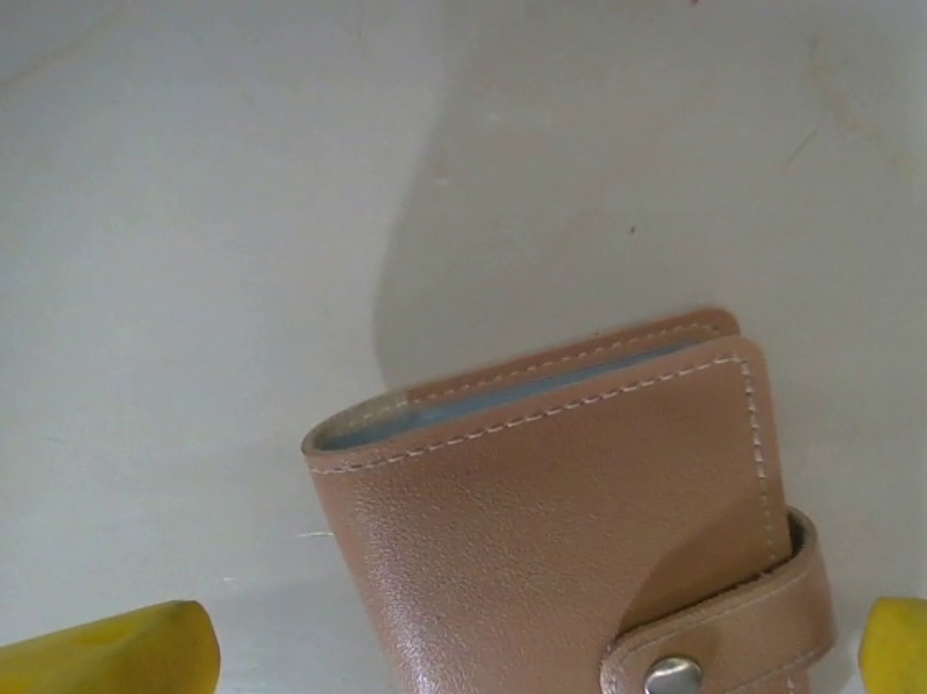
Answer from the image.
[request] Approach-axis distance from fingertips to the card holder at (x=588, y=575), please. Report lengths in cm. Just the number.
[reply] 1.1
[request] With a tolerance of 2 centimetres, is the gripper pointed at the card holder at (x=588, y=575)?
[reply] Yes.
